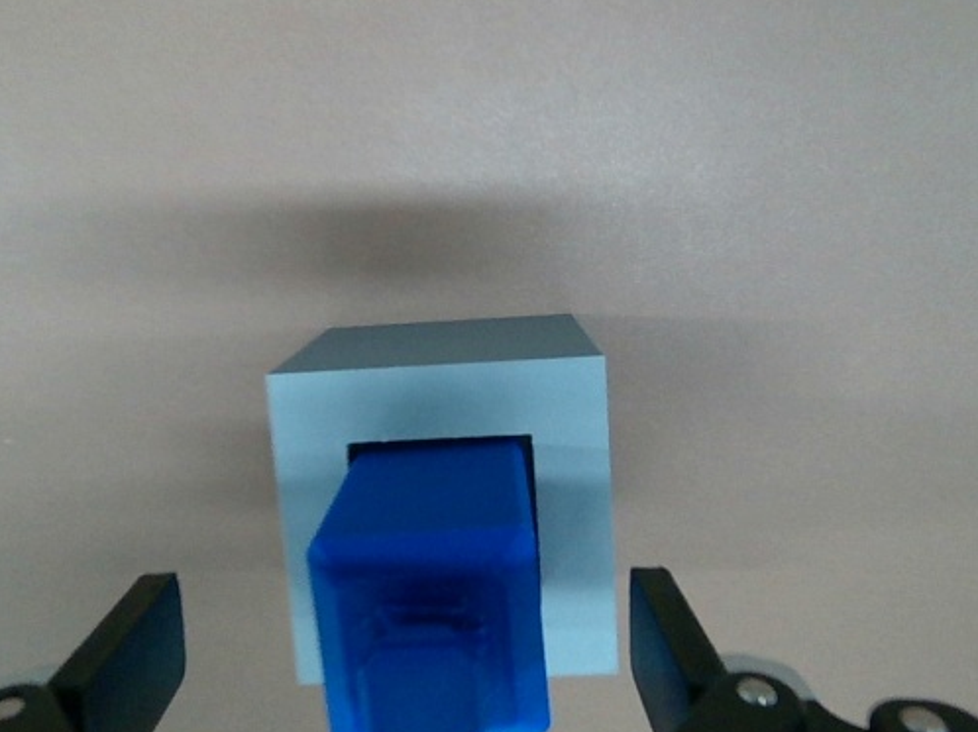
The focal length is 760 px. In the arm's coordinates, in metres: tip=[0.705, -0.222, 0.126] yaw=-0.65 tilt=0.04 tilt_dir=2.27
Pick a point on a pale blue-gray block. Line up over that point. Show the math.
Pale blue-gray block: pixel (501, 373)
Where the gripper would land: (412, 565)
Error right in the image: about 0.019 m
Error up in the image: about 0.028 m
Image right, in the arm's axes = (cos(yaw), sin(yaw)) = (cos(-0.65), sin(-0.65)) = (0.796, -0.605)
Image up, in the arm's axes = (-sin(yaw), cos(yaw)) = (0.605, 0.796)
Move = error right * image right + error up * image up = 0.019 * (0.796, -0.605) + 0.028 * (0.605, 0.796) = (0.032, 0.011) m
Goal = tip + move = (0.705, -0.222) + (0.032, 0.011) = (0.737, -0.211) m
Length of the move = sqrt(0.032^2 + 0.011^2) = 0.034 m
Lined up before the move (within 0.02 m)? 0.034 >= 0.02, so no
